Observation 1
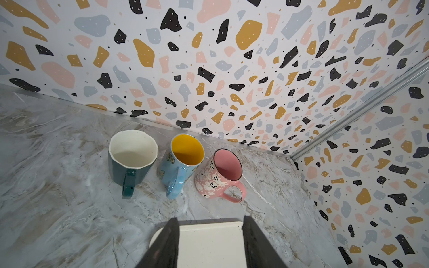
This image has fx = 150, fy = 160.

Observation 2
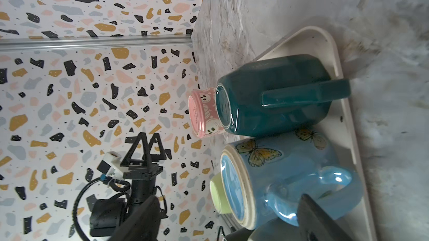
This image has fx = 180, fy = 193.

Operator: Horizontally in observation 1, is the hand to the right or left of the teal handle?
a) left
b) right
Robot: b
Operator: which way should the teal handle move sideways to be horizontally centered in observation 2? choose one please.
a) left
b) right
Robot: a
